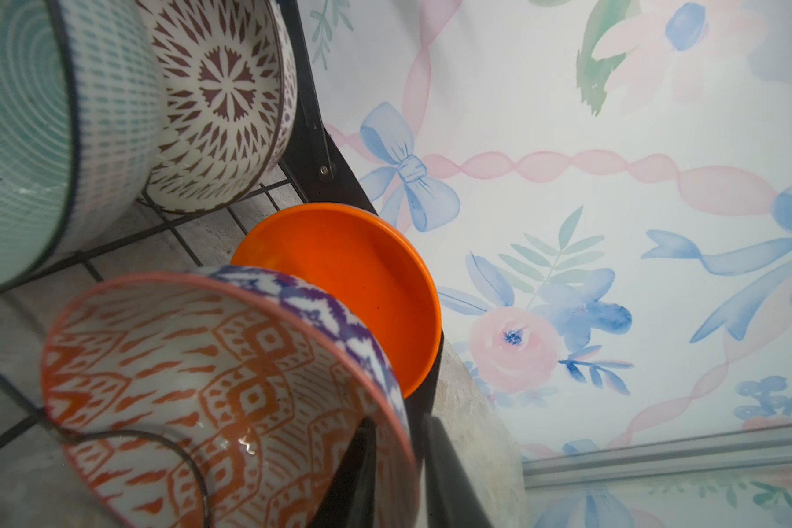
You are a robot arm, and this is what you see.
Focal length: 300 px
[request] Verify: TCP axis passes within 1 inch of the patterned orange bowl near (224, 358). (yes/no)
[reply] No.
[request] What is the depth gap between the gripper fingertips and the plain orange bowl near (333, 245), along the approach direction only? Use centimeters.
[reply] 7.7 centimeters.
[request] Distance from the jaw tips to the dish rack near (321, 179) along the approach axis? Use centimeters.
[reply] 16.0 centimeters.
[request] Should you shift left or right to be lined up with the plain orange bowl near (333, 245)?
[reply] Left.
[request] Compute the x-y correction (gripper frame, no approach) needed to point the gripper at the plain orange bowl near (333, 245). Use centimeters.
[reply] 3.2 centimeters left, then 2.8 centimeters up.
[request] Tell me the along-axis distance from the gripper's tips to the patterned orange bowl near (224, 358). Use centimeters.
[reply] 3.5 centimeters.
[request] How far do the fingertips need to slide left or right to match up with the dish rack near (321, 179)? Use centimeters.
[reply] 5.5 centimeters left.
